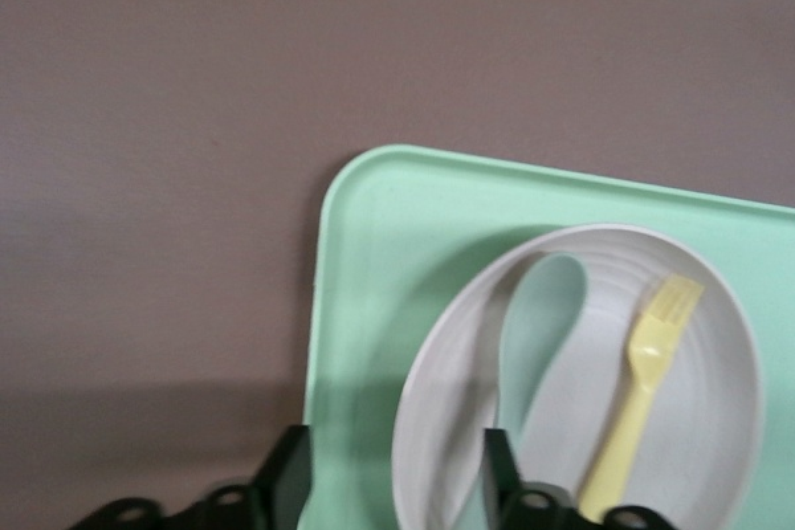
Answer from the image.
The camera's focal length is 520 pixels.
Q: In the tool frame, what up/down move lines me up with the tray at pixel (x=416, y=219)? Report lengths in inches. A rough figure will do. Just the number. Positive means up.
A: 3
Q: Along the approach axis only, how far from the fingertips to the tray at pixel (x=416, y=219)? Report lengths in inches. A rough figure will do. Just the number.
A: 3
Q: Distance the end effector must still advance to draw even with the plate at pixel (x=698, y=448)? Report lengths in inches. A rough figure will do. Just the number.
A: 4
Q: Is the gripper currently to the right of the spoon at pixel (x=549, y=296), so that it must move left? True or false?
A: False.
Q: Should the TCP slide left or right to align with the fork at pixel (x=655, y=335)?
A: right
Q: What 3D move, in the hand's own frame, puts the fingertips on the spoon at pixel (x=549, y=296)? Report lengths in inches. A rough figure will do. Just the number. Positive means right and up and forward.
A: [2, 2, 2]
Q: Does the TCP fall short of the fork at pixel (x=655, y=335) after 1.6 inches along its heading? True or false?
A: True.
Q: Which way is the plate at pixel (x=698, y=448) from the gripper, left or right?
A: right
